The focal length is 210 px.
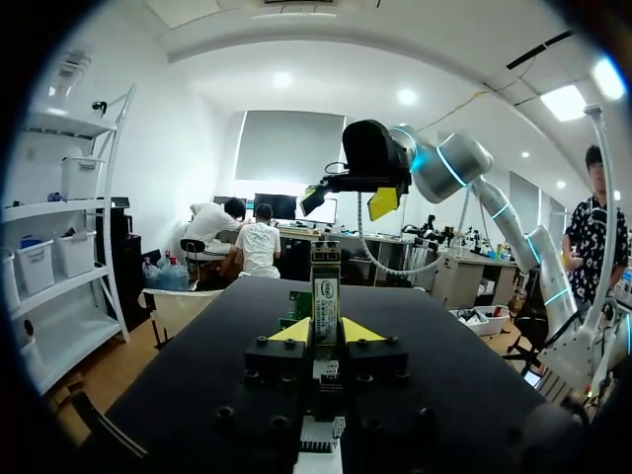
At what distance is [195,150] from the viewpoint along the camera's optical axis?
7.435 feet

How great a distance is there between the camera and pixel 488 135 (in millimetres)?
2175

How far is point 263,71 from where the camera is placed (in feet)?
5.79

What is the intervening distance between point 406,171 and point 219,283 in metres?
2.55

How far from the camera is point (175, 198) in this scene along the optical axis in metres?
2.09

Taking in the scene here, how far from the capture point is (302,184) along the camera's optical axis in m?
2.99

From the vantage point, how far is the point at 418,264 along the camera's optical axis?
2467mm

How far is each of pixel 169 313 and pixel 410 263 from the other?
2.67 metres

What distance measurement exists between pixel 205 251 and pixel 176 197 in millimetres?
894

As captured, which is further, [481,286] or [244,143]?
[244,143]

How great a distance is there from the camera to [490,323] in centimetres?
144.7

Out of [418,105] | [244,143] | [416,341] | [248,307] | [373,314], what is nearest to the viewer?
[416,341]

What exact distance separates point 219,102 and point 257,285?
3250mm

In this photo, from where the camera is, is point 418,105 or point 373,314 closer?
point 373,314

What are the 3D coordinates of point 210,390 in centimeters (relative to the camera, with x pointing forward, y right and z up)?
(20.4, -16.3, -21.2)

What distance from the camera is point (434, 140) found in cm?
275.9

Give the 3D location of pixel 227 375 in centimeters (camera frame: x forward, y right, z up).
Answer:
(24.6, -15.1, -20.7)
